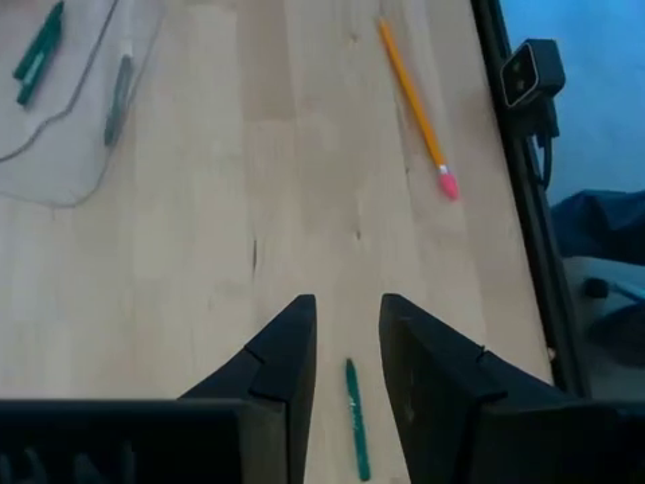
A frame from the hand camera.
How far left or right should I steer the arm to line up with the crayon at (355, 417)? Best guess: 2.6 centimetres right.
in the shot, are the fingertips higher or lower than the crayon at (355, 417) In the shot, the fingertips appear higher than the crayon at (355, 417).
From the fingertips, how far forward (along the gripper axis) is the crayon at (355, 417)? 17.1 centimetres along the approach axis.
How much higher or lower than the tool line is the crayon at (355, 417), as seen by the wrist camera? Around 18.0 centimetres down, I think.
